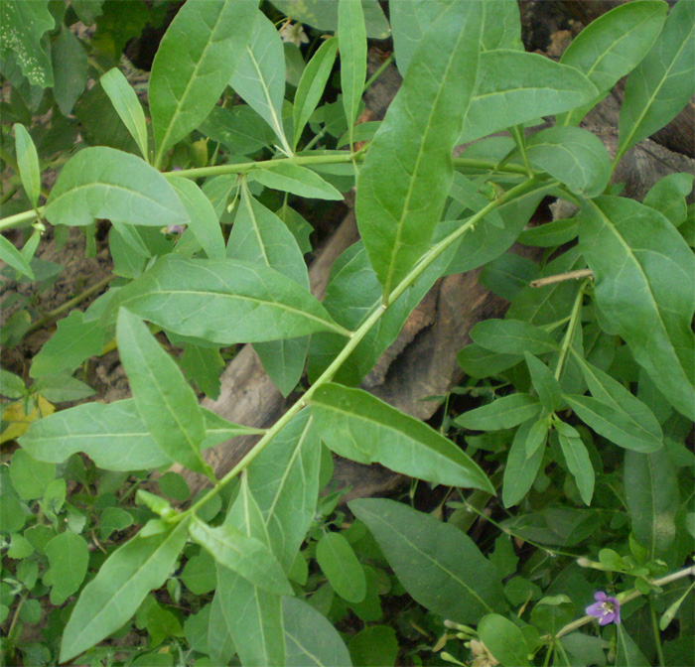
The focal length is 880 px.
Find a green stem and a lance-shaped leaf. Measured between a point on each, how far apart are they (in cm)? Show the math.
Green stem: at (355, 340), depth ≈ 25.4 cm
Lance-shaped leaf: at (222, 301), depth ≈ 24.7 cm
Gap across the image ≈ 3.9 cm
Depth gap = 25.4 - 24.7 = 0.7 cm
Straight-line distance = √(gap across the image² + depth gap²) = √(3.9² + 0.7²) = 4.0 cm
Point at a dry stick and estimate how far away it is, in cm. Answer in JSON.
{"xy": [562, 277], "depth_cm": 32.8}
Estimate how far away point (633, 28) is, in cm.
26.4
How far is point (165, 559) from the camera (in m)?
0.23
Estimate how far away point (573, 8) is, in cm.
38.5
